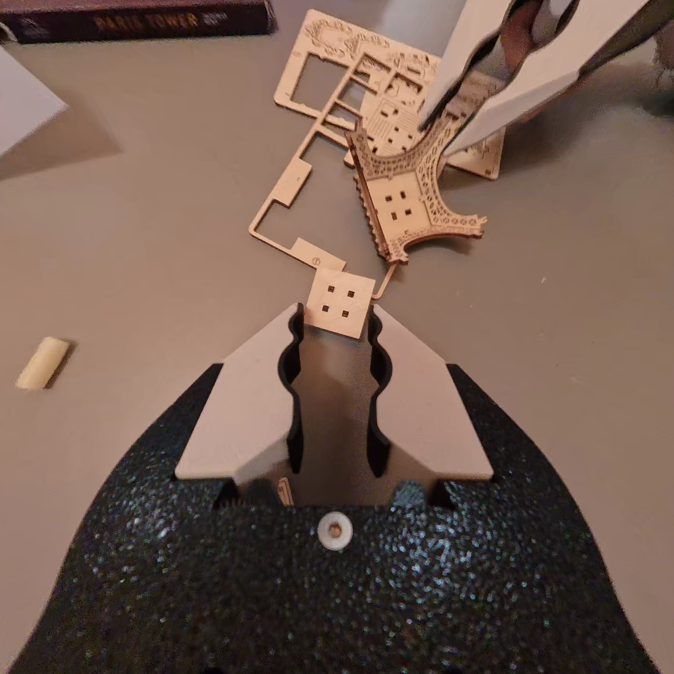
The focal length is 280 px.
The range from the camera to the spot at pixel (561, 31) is 13.3 cm.
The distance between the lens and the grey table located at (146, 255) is 16.2 cm.
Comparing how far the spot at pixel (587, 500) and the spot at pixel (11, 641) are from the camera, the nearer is the spot at pixel (11, 641).
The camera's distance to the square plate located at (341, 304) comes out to 14.9 cm.
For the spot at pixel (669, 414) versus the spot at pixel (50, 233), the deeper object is the spot at pixel (669, 414).
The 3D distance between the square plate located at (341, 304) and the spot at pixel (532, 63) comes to 15.0 cm.
